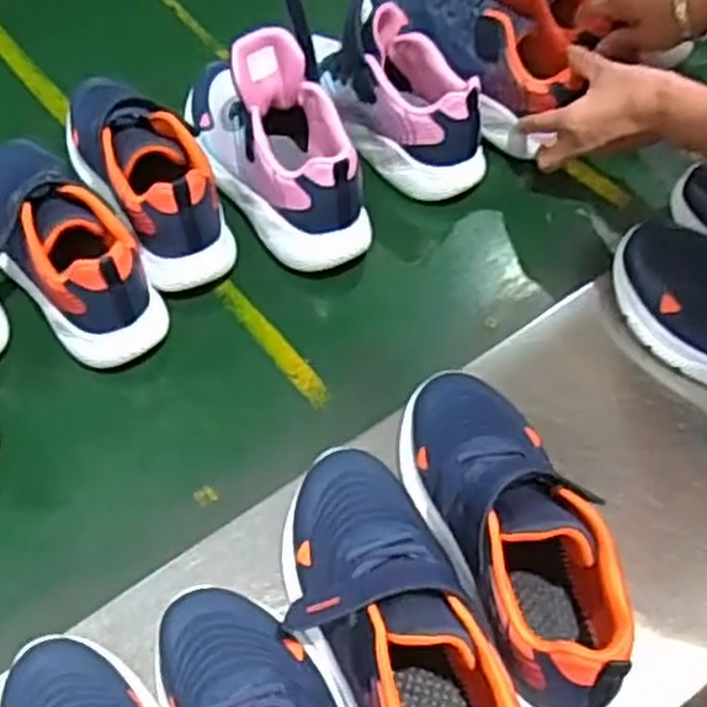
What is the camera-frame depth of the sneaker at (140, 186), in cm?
72.3
